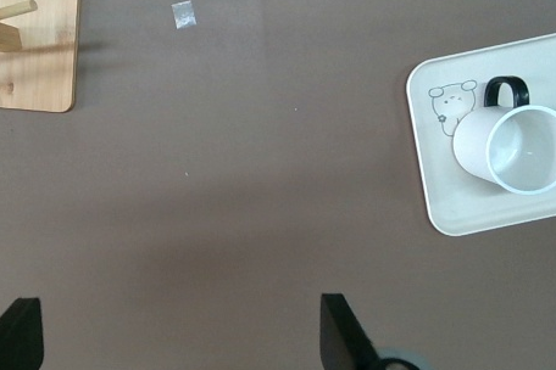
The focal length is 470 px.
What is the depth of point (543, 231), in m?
0.583
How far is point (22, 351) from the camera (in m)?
0.135
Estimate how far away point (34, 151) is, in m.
0.577
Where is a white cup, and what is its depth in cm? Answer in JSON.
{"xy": [520, 146], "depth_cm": 56.7}
